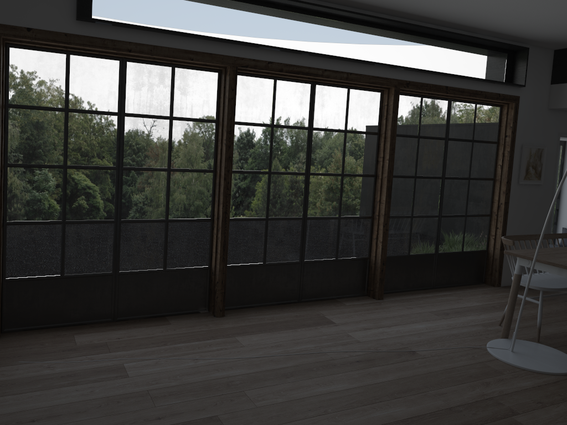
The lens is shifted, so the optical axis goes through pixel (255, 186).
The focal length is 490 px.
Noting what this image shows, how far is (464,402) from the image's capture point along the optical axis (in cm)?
303

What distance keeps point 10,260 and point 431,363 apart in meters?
3.21

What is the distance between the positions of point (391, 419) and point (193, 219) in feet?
7.30

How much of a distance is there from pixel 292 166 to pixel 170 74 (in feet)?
4.60

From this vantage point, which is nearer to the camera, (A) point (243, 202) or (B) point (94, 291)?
(B) point (94, 291)

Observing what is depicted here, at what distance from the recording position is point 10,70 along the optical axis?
3.54 metres

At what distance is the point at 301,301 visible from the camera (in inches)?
189

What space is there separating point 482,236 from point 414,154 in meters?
1.48

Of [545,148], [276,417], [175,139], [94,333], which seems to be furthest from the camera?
[545,148]

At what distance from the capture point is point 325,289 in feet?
16.2

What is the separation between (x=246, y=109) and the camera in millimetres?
4363

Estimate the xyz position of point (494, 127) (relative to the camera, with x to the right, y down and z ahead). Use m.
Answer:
(2.81, -0.69, 5.74)

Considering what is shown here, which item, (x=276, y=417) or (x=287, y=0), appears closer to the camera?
(x=276, y=417)

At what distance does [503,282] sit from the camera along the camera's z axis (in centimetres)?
585

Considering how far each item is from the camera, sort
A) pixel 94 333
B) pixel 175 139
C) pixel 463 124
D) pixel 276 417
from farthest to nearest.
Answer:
pixel 463 124 > pixel 175 139 > pixel 94 333 > pixel 276 417

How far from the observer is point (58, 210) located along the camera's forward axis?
3777mm

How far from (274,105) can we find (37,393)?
9.58 ft

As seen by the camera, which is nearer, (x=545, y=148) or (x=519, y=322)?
(x=519, y=322)

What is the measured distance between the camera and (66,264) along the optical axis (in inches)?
151

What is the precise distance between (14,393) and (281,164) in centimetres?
276

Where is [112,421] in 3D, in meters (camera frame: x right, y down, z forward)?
(-0.76, 1.26, 2.62)

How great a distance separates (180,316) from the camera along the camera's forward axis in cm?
425

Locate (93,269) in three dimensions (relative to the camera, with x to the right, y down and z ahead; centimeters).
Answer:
(-130, 67, 393)
